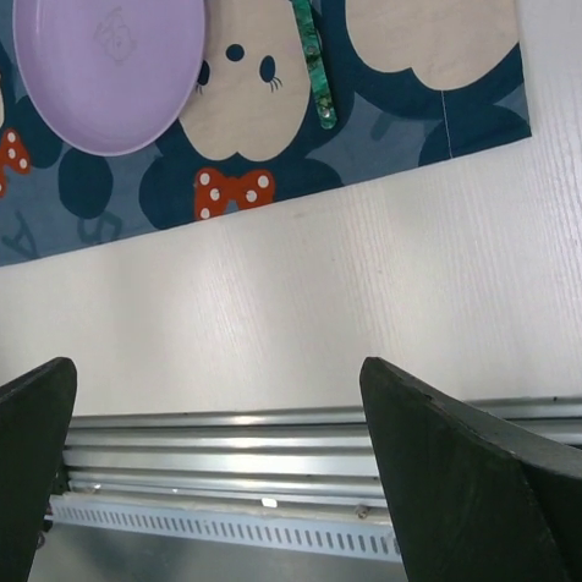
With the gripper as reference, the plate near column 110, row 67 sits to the left.
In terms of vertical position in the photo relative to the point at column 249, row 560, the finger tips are further up.
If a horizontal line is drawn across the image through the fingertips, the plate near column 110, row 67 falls above it.
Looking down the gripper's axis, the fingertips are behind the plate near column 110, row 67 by 35 centimetres.
